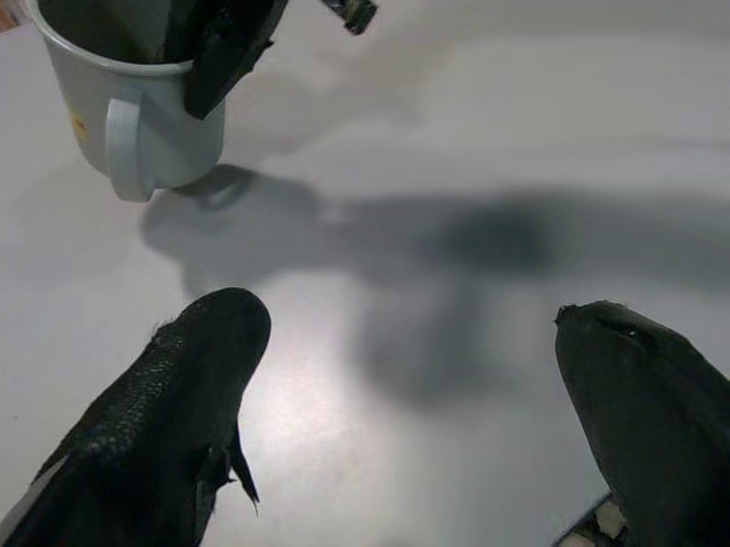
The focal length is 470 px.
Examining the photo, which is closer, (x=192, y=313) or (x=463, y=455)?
(x=192, y=313)

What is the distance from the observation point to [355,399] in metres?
0.23

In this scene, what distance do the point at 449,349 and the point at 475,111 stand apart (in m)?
0.19

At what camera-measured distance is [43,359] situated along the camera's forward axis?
232 millimetres

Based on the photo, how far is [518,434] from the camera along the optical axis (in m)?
0.22

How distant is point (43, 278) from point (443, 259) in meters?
0.23

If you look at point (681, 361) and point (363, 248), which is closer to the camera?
point (681, 361)

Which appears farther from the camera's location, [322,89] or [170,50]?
[322,89]

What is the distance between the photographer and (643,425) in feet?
0.23

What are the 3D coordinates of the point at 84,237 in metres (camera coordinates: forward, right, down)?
(0.272, -0.168, -0.021)

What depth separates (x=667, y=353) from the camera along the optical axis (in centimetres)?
7.2

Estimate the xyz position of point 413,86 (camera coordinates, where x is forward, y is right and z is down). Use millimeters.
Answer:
(348, 33, -141)

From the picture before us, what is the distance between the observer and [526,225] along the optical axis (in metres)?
0.29

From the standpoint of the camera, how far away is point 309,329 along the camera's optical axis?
24.4cm

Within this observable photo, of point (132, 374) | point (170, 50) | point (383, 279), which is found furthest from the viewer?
point (383, 279)

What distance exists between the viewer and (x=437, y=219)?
28.7 centimetres

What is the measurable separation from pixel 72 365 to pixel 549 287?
25.5 centimetres

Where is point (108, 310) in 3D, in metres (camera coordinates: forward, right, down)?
(0.245, -0.138, 0.020)

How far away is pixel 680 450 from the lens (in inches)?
2.48

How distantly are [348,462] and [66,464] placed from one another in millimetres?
173

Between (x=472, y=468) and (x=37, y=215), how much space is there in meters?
0.29

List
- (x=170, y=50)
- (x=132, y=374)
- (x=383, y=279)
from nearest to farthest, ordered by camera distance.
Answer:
(x=132, y=374) < (x=170, y=50) < (x=383, y=279)
